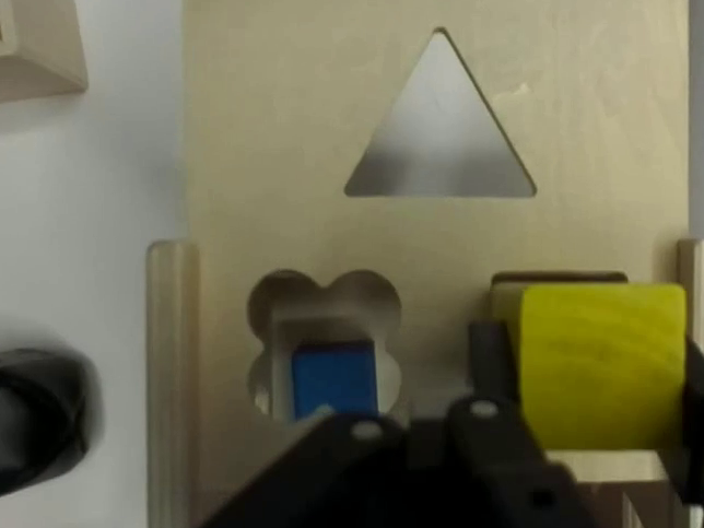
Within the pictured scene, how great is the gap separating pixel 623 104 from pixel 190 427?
5.32 inches

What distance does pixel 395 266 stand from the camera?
20.3 cm

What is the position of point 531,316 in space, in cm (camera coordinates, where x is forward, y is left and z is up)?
(14.3, -3.3, -0.9)

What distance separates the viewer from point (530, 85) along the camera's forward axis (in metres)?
0.203

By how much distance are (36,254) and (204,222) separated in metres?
0.165

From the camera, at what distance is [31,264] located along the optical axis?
33.8 centimetres

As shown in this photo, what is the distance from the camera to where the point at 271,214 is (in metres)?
0.201

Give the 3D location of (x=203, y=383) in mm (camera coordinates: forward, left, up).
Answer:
(199, 36, -29)

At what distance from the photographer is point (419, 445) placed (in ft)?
0.406

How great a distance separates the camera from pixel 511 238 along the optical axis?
204 mm

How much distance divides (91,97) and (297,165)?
16.7 centimetres

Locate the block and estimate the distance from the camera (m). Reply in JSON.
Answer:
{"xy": [601, 371], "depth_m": 0.139}

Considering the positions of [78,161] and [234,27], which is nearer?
[234,27]

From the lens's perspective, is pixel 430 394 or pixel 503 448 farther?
pixel 430 394

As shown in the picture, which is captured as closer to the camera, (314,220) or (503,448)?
(503,448)

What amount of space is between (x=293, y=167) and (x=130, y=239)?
0.507 feet

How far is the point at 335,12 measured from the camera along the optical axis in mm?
202

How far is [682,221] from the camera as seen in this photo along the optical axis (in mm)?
202
